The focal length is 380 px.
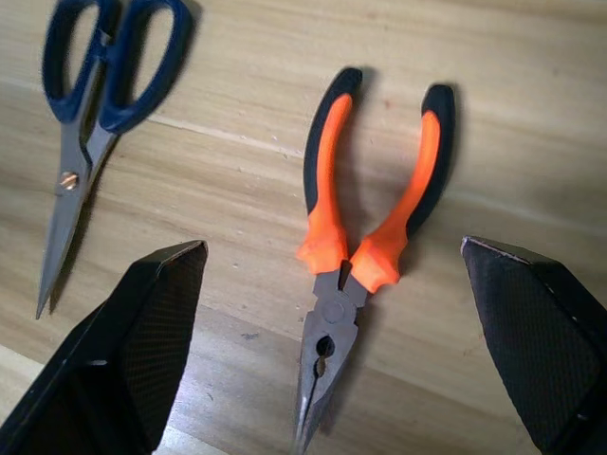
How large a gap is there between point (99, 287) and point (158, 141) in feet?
0.273

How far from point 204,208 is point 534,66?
0.163 metres

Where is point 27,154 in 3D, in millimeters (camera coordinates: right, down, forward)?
(-159, -43, 216)

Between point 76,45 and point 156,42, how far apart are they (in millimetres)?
52

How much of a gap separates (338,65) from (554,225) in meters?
0.117

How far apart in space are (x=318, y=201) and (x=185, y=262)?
0.078 m

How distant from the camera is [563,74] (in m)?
0.156

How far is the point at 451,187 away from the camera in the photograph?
0.159 metres

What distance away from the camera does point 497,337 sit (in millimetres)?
84

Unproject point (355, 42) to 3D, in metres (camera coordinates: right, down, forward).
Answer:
(0.028, -0.089, 0.179)

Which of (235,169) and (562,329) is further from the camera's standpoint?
(235,169)

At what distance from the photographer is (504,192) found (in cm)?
15.5

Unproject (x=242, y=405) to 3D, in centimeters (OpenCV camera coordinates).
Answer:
(-2.6, 8.2, 17.1)

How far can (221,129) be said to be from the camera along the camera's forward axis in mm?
191

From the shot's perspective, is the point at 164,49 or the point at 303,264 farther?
the point at 164,49

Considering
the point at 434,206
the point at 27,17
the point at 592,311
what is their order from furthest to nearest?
the point at 27,17
the point at 434,206
the point at 592,311

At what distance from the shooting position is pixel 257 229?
0.589 ft

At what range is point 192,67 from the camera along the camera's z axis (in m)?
0.198

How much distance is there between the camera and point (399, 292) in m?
0.159

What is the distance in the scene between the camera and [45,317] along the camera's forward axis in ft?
0.651

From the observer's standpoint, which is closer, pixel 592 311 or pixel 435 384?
pixel 592 311

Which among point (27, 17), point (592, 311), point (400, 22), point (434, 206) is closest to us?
point (592, 311)

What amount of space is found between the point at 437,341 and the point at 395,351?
0.018 m
